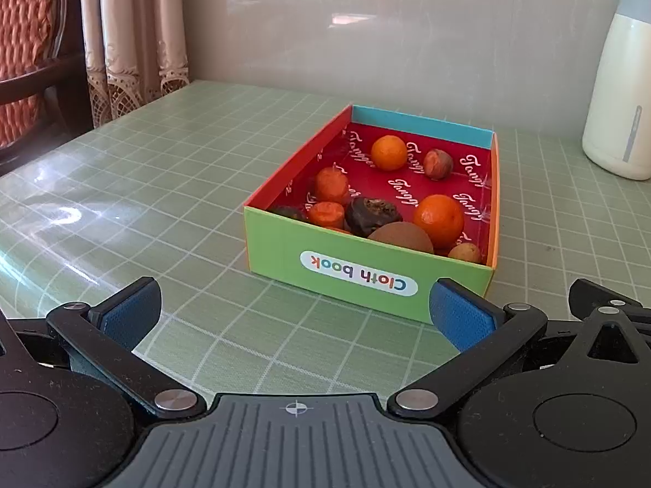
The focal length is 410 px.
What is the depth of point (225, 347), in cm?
23.2
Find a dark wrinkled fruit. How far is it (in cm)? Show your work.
Pixel: (365, 215)
Edges: (347, 224), (391, 203)
Apparent size = √((391 − 347)² + (224 − 203)²) = 49 px
Real size ≈ 3.9 cm
Depth = focal length × real size ÷ apparent size = 410 × 3.9 ÷ 49 = 32.6 cm
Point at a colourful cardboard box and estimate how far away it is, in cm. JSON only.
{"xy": [384, 277], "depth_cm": 24.5}
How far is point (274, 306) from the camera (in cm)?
26.7
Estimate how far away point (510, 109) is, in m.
0.584
